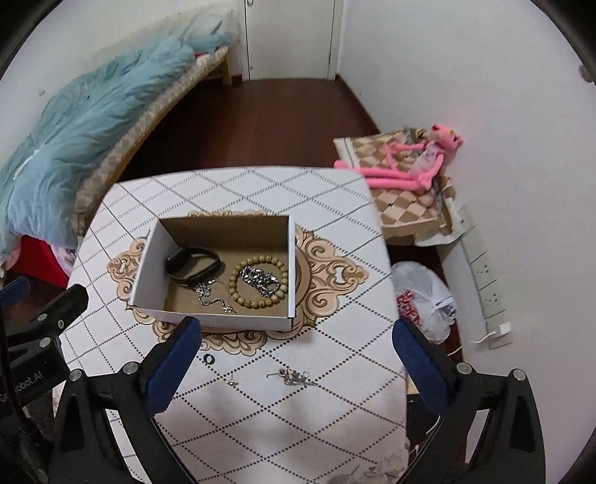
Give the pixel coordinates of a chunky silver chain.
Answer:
[261,279]

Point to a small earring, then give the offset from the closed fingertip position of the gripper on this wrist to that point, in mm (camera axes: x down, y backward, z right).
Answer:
(232,381), offset (112, -102, -76)

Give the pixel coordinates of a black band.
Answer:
(193, 265)

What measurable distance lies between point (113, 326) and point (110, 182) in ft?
1.685

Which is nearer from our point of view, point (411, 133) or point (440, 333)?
point (440, 333)

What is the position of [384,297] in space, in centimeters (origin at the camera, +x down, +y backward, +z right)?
(5.9, -28.7, 11.7)

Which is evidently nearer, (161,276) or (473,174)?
(161,276)

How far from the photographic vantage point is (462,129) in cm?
50.9

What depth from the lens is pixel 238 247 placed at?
12.27 inches

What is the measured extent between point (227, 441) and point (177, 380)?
20.6cm

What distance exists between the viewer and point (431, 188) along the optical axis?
693 mm

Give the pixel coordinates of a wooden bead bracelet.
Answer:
[259,298]

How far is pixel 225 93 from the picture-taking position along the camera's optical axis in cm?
162.0

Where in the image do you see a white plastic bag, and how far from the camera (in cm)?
(425, 298), 56.9 cm

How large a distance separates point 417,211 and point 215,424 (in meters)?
0.739

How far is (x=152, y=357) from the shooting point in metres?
0.069

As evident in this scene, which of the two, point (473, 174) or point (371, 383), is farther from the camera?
point (473, 174)

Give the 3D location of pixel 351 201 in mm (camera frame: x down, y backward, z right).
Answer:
(-86, -368, 91)

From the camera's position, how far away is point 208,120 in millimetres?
1345

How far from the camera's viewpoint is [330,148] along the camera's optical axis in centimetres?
117.5

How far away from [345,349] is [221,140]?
1.324 meters

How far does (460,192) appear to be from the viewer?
589mm

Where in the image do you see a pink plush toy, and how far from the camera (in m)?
(414, 164), 0.676 m
